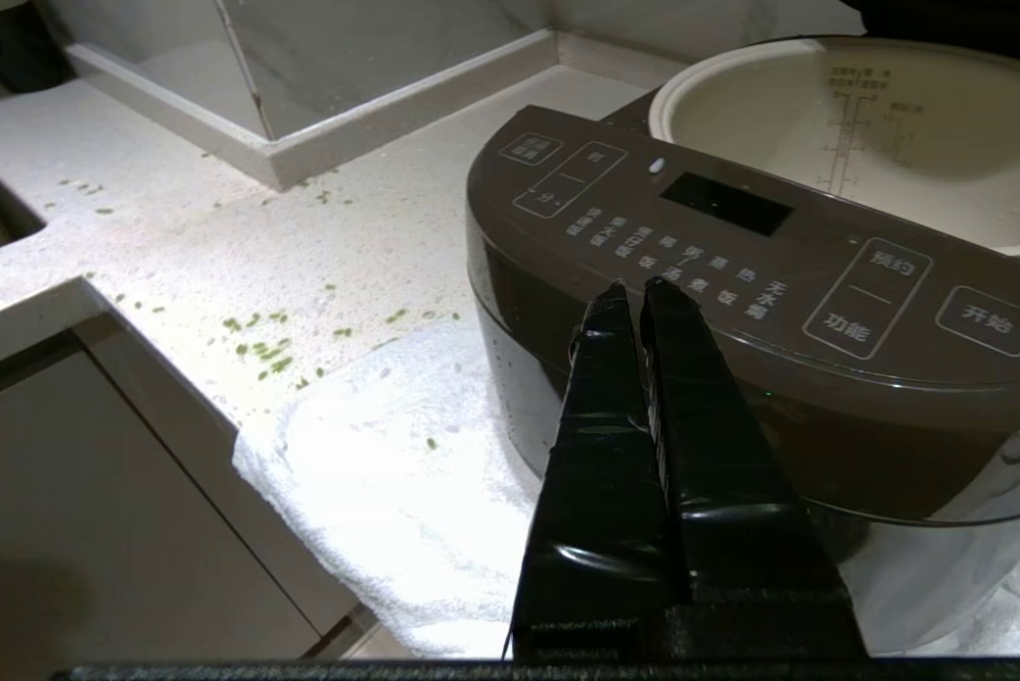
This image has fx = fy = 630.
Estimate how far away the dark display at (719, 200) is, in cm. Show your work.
Physical span ≈ 4.0 cm
Edges: (672, 183), (782, 223)
Span in pixels = √((782 - 672)² + (223 - 183)²) = 117 px
Distance from the camera = focal length × physical span / span in pixels = 630 × 4.0 / 117 = 21.5 cm
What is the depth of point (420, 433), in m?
0.38
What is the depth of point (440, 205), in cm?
57.6
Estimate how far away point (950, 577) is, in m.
0.18
